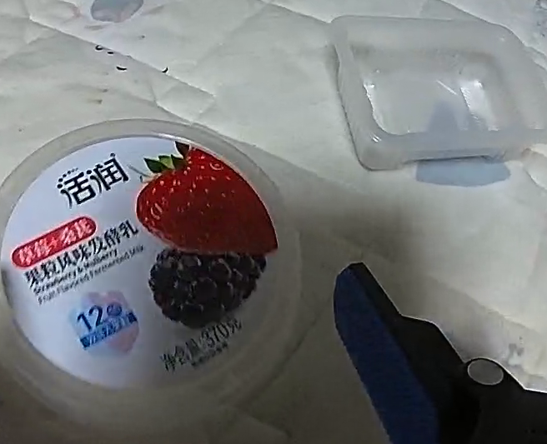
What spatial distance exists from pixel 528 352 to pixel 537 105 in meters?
0.12

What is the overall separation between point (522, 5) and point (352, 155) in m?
0.17

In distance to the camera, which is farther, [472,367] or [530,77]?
[530,77]

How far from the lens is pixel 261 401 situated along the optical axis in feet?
0.45

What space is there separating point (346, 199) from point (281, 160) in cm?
2.6

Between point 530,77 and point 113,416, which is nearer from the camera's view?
point 113,416

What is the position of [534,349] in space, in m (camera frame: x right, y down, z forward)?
(0.092, 0.047, 0.159)

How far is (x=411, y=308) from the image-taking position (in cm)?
15.9

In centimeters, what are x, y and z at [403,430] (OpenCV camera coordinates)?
(2.5, 3.8, 8.7)

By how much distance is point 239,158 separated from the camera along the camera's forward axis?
152 mm

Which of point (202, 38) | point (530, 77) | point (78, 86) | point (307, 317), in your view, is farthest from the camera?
point (530, 77)

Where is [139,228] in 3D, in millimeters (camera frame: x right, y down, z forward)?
(-35, 2, 133)

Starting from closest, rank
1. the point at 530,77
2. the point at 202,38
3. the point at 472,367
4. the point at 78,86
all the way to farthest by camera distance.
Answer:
the point at 472,367
the point at 78,86
the point at 202,38
the point at 530,77

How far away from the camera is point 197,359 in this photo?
0.12m

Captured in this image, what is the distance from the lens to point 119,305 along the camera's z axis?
4.81 inches

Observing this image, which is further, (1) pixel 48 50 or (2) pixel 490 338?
(1) pixel 48 50

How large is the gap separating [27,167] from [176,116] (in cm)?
6.0

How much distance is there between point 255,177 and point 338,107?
60mm

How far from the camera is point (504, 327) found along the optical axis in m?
0.16

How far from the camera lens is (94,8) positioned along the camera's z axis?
0.643ft

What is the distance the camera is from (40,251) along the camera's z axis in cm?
12.3

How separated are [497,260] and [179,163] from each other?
0.12 meters

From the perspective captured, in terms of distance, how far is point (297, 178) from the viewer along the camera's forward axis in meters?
0.17
